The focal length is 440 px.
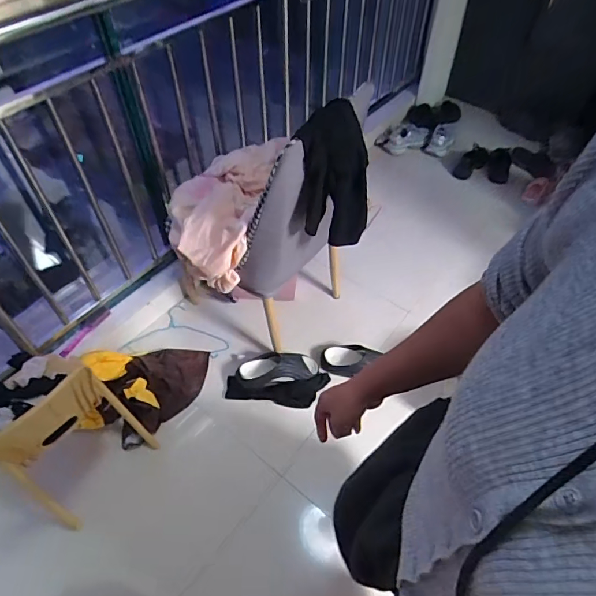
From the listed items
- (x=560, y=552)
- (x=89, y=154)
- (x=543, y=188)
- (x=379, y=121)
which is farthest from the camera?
(x=379, y=121)

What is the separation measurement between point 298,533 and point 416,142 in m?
2.093

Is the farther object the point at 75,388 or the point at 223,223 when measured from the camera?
the point at 223,223

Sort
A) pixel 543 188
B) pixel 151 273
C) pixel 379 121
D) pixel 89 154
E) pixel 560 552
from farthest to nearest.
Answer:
pixel 379 121 > pixel 543 188 > pixel 151 273 > pixel 89 154 > pixel 560 552

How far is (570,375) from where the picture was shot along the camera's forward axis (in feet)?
0.711

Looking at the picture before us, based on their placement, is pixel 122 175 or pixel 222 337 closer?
pixel 122 175

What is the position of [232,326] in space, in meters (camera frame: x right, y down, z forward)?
(-0.266, 0.114, 1.800)

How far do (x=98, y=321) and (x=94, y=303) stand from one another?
6.9cm

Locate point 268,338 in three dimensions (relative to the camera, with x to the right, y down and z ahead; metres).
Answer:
(-0.124, 0.170, 1.852)

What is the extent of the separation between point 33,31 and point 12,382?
913mm

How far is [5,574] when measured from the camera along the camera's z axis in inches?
45.28

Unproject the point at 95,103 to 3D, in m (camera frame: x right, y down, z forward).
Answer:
(-0.566, -0.542, 1.238)

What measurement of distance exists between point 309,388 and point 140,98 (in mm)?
1068

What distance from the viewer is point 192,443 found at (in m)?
1.450

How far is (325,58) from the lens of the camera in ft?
7.915

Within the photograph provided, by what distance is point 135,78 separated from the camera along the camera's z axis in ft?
4.137

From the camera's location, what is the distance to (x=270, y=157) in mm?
1339

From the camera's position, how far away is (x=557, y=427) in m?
0.213

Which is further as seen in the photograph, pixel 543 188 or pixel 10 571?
pixel 543 188

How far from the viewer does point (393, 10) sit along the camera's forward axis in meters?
2.371

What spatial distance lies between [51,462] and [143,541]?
14.68 inches

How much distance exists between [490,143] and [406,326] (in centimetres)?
135.0

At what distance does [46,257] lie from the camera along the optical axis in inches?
89.88
